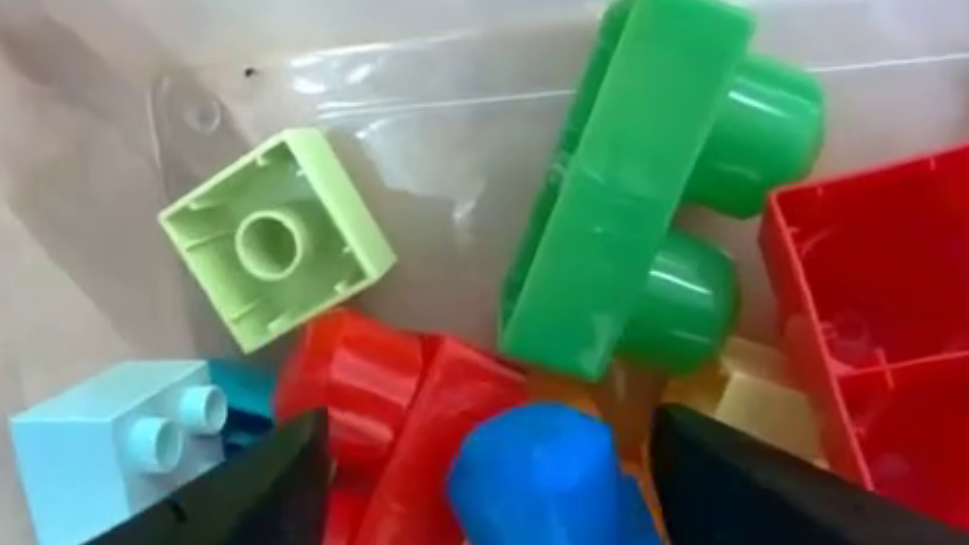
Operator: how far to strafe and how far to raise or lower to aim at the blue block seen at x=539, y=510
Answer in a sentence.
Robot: Aligning the claw with the blue block seen at x=539, y=510 in the gripper's frame takes 0.4 cm right and 0.3 cm down.
